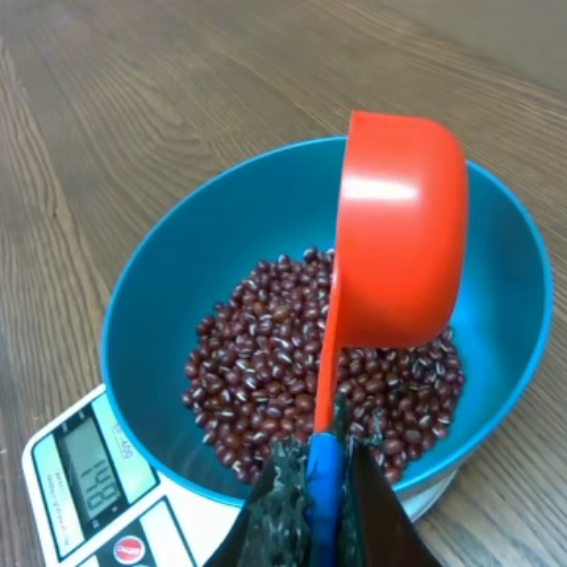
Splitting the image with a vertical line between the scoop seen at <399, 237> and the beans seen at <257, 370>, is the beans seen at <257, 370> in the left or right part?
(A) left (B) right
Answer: (A)
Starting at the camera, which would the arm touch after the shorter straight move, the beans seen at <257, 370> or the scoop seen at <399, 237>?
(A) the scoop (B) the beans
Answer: (A)
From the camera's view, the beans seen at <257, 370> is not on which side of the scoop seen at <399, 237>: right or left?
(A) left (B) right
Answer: (B)
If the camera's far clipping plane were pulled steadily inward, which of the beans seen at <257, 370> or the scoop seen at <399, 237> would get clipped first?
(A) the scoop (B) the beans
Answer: (B)
